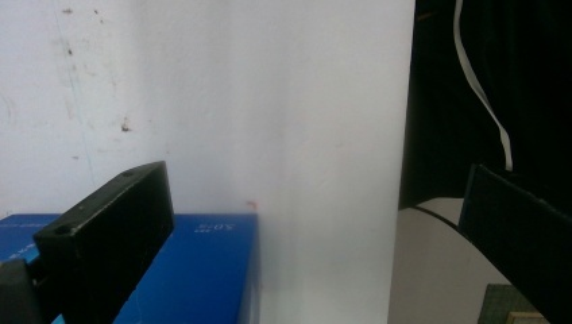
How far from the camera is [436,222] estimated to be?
102.9 cm

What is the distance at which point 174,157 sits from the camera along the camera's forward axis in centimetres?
27.4

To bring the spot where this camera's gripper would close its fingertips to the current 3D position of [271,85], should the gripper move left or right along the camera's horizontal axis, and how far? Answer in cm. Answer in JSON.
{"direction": "left", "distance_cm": 2.2}

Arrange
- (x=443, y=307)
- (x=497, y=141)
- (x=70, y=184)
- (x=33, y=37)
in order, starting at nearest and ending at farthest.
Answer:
(x=33, y=37) → (x=70, y=184) → (x=497, y=141) → (x=443, y=307)

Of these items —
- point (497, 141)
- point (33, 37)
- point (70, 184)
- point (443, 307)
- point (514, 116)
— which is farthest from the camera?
point (443, 307)

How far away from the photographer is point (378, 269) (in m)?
0.311

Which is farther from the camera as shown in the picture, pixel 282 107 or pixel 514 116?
pixel 514 116

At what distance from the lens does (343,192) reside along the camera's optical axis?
28.6cm

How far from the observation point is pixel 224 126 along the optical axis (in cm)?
26.7

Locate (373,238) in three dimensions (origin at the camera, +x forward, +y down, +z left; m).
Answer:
(0.301, 0.078, -0.089)

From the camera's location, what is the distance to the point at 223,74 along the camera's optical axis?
0.835 ft

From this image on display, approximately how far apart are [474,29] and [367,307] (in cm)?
32.7

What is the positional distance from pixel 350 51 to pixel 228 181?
0.161 m

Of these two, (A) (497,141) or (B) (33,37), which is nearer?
(B) (33,37)

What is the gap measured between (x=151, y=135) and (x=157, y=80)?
0.164ft

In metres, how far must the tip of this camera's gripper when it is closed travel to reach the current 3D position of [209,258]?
0.142

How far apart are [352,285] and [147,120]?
26.6 cm

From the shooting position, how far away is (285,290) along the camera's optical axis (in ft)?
1.040

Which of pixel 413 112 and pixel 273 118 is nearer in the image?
pixel 273 118

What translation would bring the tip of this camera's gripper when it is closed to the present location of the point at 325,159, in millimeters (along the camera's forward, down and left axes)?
(163, -10, -28)

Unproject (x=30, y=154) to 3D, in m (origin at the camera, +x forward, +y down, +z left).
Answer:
(0.271, -0.007, 0.239)

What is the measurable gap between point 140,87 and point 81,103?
0.186 ft

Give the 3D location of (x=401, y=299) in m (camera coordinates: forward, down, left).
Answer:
(1.135, 0.533, -0.448)

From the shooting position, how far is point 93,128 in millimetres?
266

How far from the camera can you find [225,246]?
0.775 ft

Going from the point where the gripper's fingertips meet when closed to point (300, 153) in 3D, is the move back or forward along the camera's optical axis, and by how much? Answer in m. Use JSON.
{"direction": "forward", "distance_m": 0.161}

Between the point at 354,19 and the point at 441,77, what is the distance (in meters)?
0.173
